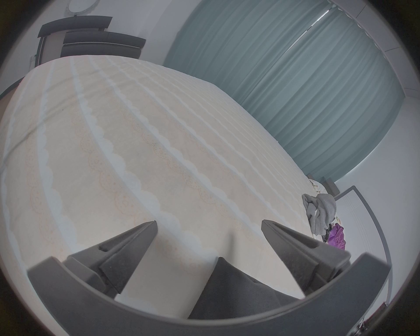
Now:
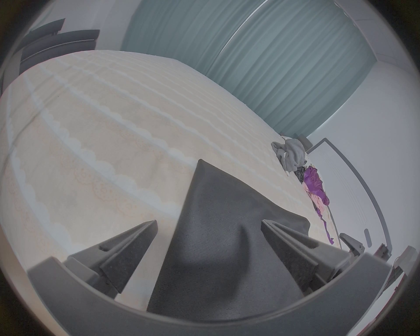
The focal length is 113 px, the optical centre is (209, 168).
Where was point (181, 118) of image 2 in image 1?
[209, 172]
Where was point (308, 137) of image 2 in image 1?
[336, 182]
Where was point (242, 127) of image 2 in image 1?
[276, 177]
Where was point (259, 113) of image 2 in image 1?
[290, 151]
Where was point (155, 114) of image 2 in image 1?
[174, 164]
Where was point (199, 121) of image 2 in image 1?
[231, 175]
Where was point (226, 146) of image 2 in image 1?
[258, 215]
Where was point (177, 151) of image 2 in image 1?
[193, 236]
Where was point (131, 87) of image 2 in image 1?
[155, 113]
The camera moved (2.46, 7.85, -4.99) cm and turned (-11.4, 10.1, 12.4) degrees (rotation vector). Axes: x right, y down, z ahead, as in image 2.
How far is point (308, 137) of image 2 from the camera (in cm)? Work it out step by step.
In image 1: (336, 182)
Lens distortion: too large to triangulate
Depth by eye ≈ 136.6 cm
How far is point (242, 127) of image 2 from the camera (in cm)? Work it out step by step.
In image 1: (276, 177)
Lens distortion: too large to triangulate
Depth by eye ≈ 41.9 cm
